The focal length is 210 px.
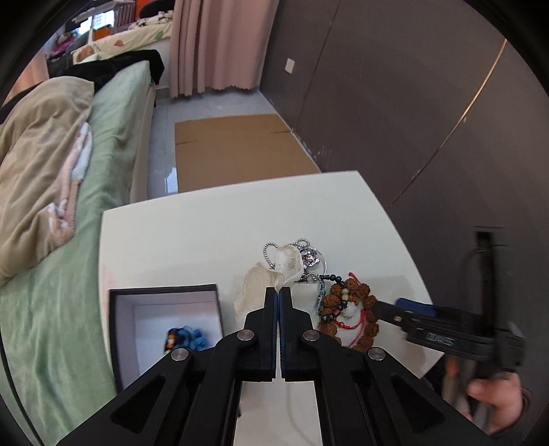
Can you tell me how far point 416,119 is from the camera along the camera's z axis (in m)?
0.481

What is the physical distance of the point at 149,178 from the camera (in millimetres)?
823

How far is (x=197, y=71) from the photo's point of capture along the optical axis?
103.8 centimetres

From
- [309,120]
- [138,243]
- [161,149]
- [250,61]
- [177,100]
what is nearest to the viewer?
[138,243]

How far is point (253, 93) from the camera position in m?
1.403

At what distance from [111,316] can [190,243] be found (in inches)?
5.19

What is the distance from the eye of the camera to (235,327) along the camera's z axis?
208 mm

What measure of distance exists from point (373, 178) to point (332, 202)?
53.8 cm

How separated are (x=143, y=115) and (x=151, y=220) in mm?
744

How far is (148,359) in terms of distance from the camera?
16.5cm

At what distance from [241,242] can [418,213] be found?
2.017ft

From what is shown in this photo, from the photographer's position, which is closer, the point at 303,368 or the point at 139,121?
the point at 303,368

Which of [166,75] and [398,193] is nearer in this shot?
[398,193]

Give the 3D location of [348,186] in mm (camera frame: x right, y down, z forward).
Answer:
(126, -90, 347)

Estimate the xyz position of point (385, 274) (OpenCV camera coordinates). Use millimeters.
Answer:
(158, 52, 275)

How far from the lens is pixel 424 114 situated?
44.7 centimetres

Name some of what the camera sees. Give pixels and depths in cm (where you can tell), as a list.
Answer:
- beige blanket (41, 164)
- bed (113, 144): 33.4 cm
- worktop (213, 236): 25.5 cm
- crumpled translucent plastic bag (274, 274)
- open black box (164, 308): 19.7 cm

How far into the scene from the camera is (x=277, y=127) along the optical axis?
1.186 m
